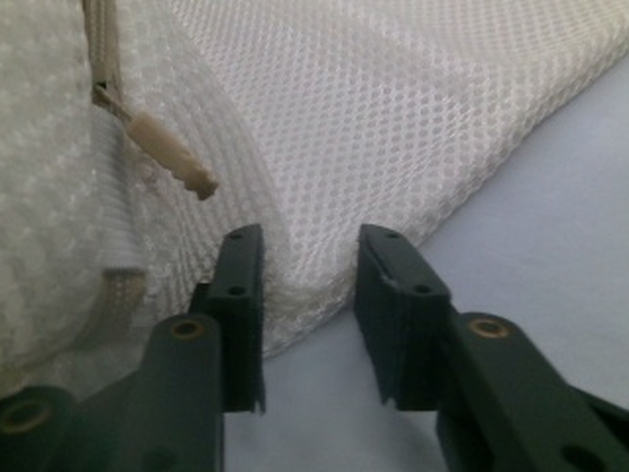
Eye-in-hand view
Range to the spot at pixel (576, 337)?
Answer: Approximately 12.5 centimetres
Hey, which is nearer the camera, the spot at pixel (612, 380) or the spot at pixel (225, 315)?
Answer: The spot at pixel (225, 315)
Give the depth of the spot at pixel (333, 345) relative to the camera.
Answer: Approximately 11.8 centimetres
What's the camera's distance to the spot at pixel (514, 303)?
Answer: Approximately 13.2 centimetres
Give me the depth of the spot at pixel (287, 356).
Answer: Approximately 11.7 centimetres
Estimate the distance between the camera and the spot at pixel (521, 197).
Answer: Approximately 14.4 centimetres
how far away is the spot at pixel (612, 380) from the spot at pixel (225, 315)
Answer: Approximately 10.6 centimetres
